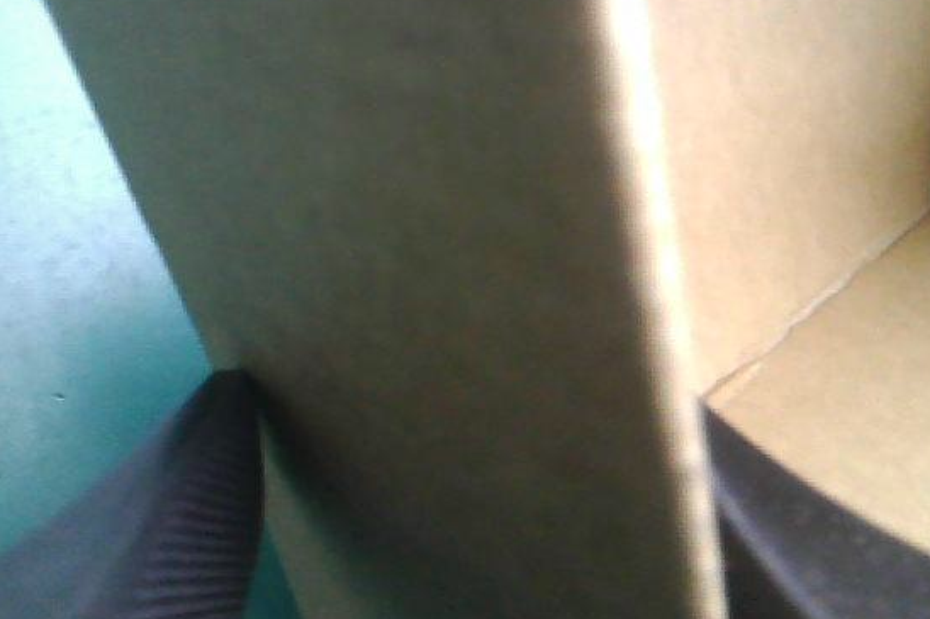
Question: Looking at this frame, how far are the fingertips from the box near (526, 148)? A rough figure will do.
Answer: 0.07 meters

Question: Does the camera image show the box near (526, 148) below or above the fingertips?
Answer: above

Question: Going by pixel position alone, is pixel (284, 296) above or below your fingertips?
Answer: above

